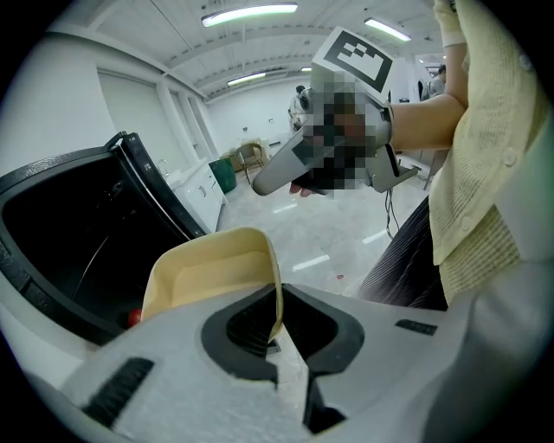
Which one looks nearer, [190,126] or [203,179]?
[203,179]

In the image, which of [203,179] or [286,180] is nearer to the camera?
[286,180]

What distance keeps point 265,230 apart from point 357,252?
88.4cm

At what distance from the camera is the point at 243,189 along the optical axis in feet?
7.517

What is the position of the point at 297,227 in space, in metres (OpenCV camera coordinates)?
(0.200, 0.070, 1.263)

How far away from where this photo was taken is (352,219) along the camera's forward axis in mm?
1158

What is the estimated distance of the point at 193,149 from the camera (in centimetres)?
223.1

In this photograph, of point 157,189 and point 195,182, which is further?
point 195,182

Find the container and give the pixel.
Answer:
(208, 268)

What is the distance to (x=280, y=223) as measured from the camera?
1375mm

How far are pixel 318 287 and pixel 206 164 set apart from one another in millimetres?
1875

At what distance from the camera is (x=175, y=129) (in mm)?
1815

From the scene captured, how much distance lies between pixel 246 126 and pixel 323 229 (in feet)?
15.067

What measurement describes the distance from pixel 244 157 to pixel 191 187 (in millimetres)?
1623

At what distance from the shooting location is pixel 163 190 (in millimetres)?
296

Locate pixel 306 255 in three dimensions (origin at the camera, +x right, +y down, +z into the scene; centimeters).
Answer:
(24.0, 28.0, 101.1)

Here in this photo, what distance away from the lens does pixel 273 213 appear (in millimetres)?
1541

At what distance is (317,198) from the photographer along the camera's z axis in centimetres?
155.0
